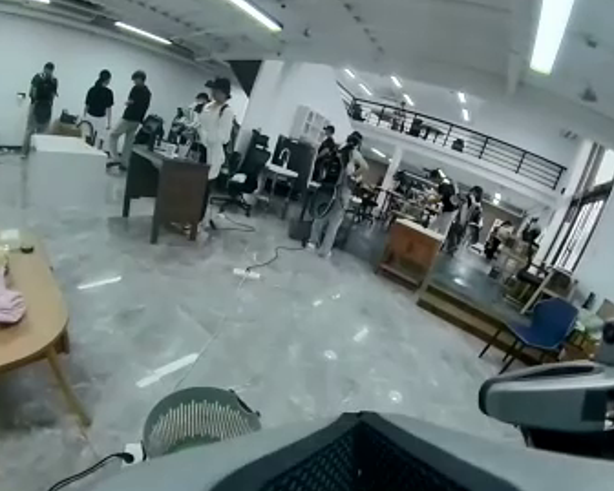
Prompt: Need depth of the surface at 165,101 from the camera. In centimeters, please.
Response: approx. 531.2 cm

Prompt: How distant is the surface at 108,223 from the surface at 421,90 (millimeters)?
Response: approx. 5467 mm

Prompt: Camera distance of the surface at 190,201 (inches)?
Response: approx. 100.6 in

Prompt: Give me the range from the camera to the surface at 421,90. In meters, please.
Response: approx. 4.820 m

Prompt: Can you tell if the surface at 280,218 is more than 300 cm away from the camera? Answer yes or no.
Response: yes

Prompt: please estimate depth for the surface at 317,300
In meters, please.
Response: approx. 2.315 m

